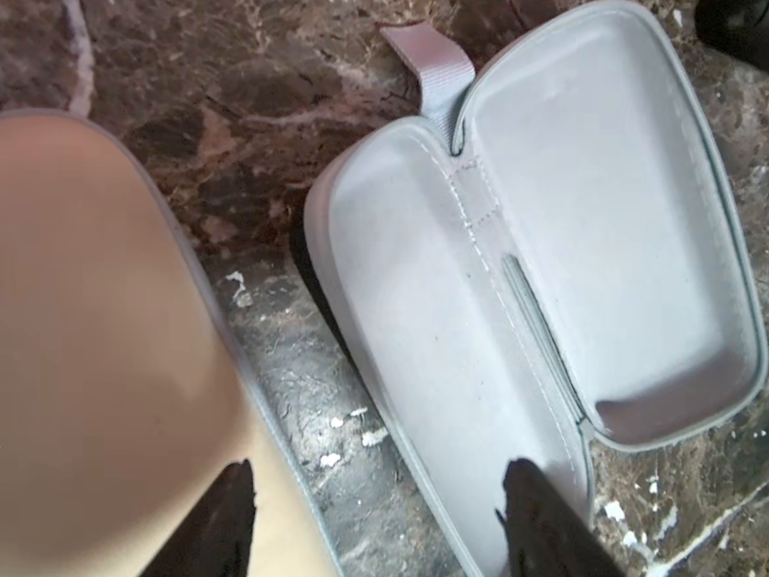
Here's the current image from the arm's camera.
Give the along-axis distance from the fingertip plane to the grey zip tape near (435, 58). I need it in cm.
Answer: around 10.7 cm
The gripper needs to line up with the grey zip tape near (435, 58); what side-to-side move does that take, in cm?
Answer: 2.3 cm to the right
